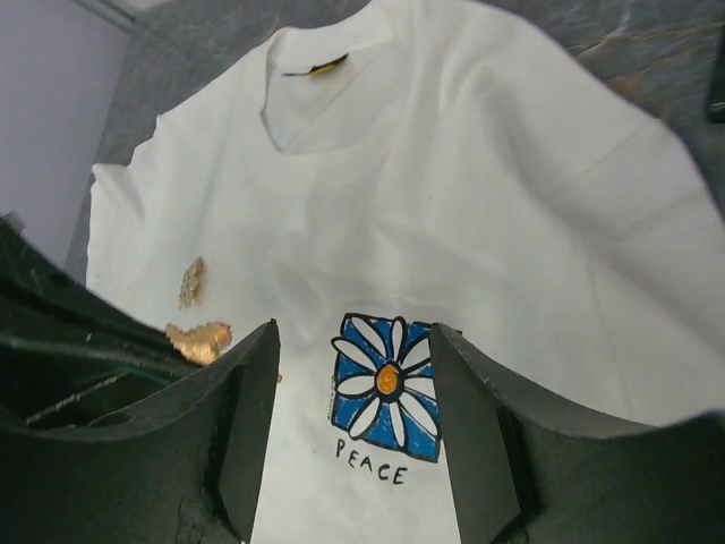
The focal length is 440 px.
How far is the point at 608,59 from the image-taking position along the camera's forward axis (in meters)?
0.20

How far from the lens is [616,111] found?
0.604ft

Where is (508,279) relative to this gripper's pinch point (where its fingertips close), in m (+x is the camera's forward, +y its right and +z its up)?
(0.054, 0.069, 0.018)

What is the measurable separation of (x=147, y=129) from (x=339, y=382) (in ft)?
1.32

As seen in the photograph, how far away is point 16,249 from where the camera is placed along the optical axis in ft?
0.59

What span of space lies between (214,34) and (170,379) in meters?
0.39

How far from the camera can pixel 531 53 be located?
0.21m

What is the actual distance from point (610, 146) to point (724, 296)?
0.237 feet

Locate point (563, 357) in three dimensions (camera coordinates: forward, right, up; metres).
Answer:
(0.181, 0.083, -0.035)

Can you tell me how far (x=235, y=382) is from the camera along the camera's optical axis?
0.319ft

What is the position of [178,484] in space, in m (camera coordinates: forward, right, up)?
(0.067, -0.028, -0.032)

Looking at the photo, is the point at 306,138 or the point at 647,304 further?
the point at 306,138

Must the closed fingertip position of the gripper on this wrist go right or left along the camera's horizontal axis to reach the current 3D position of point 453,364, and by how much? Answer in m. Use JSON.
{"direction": "right", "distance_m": 0.026}

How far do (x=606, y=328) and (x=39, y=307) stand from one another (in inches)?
8.82

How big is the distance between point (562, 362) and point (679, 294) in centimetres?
4.9

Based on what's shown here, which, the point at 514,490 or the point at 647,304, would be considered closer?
the point at 514,490

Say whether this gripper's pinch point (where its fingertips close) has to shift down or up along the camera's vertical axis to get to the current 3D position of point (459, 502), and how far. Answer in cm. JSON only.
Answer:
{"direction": "down", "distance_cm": 3.7}

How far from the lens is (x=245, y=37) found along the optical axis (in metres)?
0.40

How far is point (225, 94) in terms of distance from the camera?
0.39 meters

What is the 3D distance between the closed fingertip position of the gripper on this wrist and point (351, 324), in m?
0.11

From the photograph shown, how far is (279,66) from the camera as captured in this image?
0.35 m

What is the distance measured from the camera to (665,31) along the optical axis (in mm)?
189

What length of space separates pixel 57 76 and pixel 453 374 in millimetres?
714

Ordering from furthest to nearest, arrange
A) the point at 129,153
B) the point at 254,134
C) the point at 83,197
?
the point at 83,197 → the point at 129,153 → the point at 254,134

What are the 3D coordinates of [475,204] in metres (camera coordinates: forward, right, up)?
(0.216, 0.056, 0.033)

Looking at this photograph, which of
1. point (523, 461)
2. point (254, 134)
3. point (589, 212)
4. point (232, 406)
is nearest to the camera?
point (523, 461)

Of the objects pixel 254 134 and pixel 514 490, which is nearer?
pixel 514 490
